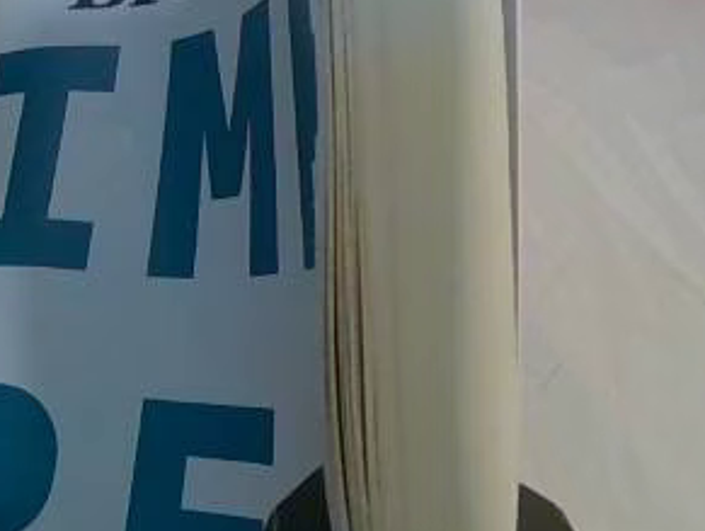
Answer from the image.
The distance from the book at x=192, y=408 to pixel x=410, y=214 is 8 cm.
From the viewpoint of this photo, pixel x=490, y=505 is 7 cm away.
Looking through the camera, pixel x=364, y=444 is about 7 cm away.
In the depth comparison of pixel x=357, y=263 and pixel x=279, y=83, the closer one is pixel x=357, y=263.
